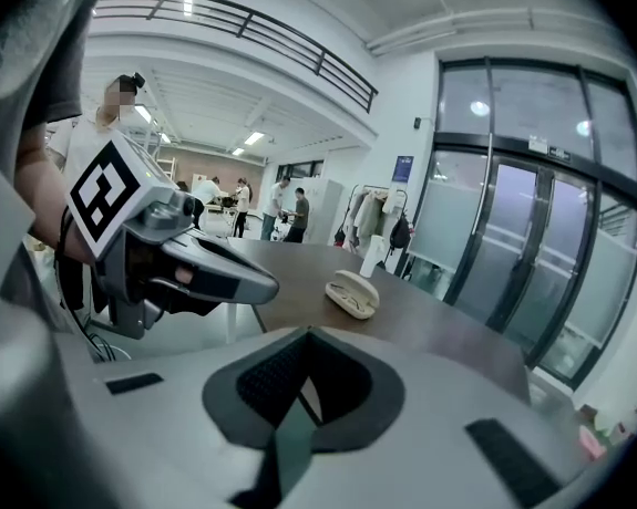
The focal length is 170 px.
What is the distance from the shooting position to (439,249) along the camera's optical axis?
2279 millimetres

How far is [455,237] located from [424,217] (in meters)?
0.584

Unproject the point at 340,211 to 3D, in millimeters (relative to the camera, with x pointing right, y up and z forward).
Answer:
(468, 889, 3416)

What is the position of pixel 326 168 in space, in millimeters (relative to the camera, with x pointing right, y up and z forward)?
(212, 2123, 3853)

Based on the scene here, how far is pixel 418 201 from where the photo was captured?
242.6 cm

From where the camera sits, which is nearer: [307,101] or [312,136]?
[307,101]

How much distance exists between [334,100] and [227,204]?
3280mm

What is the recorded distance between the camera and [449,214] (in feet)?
7.015

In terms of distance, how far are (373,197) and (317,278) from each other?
7.004 ft

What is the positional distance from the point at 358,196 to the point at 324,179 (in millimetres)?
1031

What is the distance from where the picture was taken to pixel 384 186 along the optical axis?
264.2 centimetres

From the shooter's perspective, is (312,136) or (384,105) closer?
(384,105)

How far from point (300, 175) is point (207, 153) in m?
3.818

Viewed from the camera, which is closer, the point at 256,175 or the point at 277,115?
the point at 277,115

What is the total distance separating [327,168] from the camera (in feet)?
12.514

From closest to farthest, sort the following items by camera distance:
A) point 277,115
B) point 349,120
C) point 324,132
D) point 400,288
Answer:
point 400,288, point 349,120, point 277,115, point 324,132

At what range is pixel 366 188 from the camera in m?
2.710

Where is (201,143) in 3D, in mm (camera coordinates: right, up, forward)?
(-4443, 4265, 4760)

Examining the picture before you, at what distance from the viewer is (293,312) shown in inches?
16.08

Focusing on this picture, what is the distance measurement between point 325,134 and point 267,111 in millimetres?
1401

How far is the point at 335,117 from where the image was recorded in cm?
214.0

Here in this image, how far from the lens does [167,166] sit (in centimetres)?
450.8

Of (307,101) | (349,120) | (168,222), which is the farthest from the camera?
(349,120)
